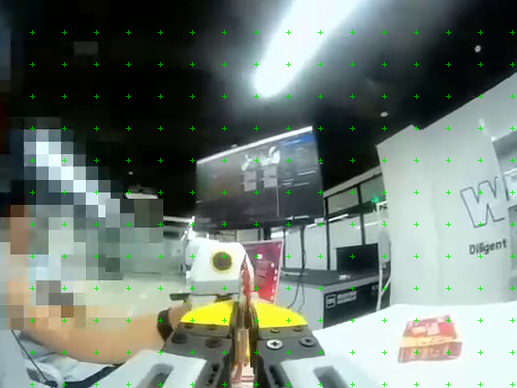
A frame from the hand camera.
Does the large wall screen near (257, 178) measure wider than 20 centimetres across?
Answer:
yes
